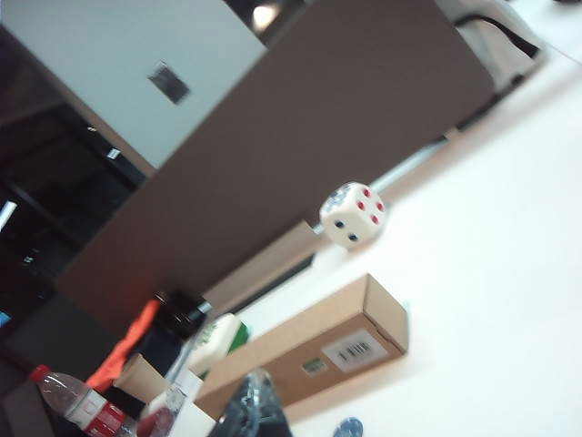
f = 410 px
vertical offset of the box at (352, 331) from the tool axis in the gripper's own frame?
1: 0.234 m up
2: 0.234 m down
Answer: 2
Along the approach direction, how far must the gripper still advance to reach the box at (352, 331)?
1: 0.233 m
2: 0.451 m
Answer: 1
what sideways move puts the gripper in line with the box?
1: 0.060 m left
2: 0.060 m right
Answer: 2
